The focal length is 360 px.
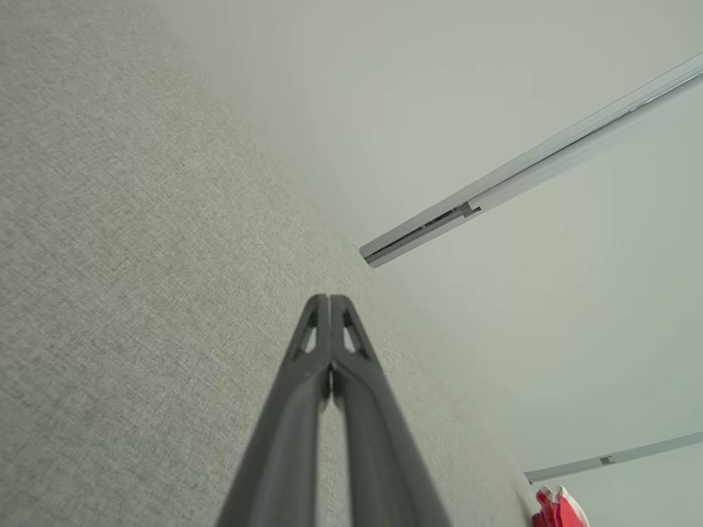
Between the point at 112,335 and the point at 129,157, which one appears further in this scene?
the point at 129,157

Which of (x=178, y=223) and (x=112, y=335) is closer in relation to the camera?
(x=112, y=335)

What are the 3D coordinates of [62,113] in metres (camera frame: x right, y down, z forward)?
(-0.150, -0.078, 0.178)

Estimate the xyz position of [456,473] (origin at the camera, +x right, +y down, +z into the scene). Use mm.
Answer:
(105, 210, 350)

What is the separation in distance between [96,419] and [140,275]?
0.068 m

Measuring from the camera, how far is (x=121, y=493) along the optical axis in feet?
0.395

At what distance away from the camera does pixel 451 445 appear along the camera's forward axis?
0.374 m

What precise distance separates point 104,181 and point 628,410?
1347 mm

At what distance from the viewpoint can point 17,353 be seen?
0.115 meters

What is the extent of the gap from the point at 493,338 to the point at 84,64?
0.957 m

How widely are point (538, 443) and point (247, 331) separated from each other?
1.263 meters

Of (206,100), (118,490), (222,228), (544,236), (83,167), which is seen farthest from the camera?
(544,236)

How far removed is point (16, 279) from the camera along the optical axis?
0.125 metres

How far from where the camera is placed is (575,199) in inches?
29.36

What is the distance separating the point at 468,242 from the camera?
2.673ft

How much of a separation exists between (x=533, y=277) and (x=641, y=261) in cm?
22.8

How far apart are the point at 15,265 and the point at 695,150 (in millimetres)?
977

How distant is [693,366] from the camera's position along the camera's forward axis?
0.934m

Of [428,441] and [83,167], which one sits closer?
[83,167]

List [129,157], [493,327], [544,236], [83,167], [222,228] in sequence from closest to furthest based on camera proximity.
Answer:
[83,167] → [129,157] → [222,228] → [544,236] → [493,327]

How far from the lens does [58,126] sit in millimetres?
172

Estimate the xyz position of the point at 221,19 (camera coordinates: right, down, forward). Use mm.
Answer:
(-232, -436, 637)

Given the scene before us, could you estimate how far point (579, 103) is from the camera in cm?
65.7
